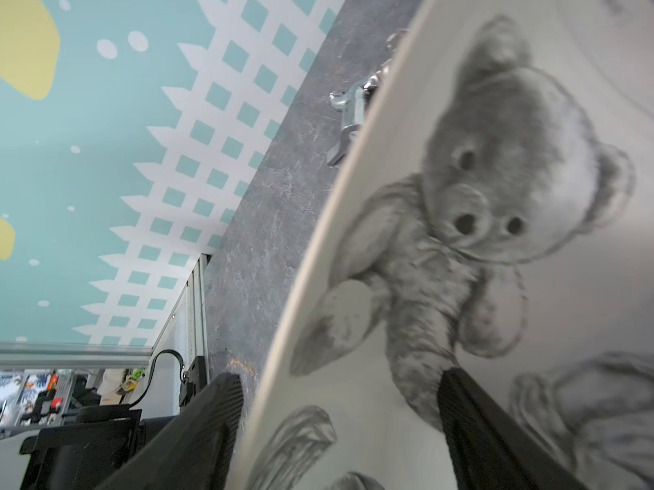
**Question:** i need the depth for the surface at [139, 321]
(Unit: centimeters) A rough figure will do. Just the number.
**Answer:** 62

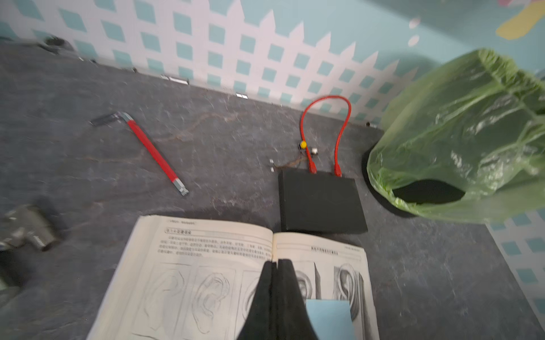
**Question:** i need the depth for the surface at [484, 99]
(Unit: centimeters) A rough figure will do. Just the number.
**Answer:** 24

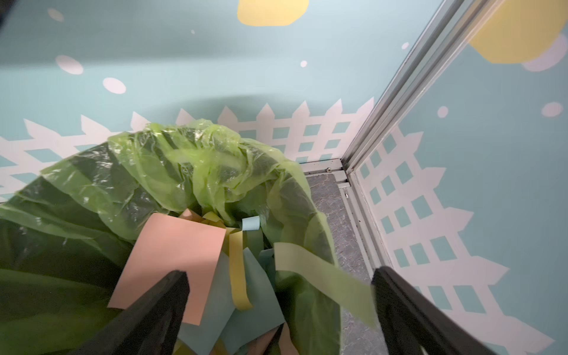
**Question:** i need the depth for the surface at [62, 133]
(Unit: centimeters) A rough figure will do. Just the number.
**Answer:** 27

